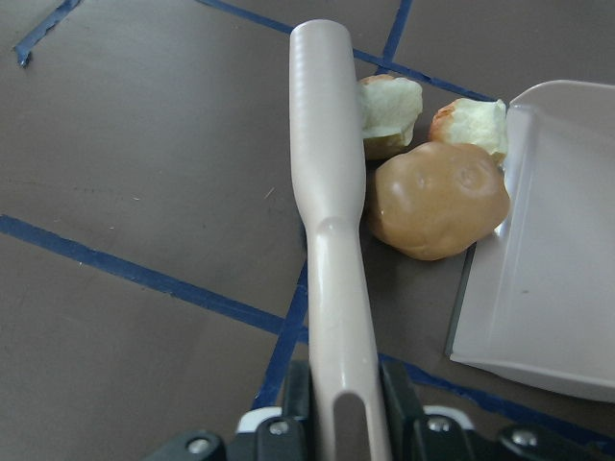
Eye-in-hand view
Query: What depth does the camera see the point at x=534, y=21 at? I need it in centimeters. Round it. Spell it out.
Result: forty-three centimetres
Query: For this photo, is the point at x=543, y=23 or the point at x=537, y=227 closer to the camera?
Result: the point at x=537, y=227
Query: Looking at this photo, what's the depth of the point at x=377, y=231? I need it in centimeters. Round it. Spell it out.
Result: twenty-five centimetres
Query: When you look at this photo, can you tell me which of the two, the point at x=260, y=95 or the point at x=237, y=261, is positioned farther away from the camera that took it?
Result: the point at x=260, y=95
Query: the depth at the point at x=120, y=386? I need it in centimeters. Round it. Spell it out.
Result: twenty-two centimetres
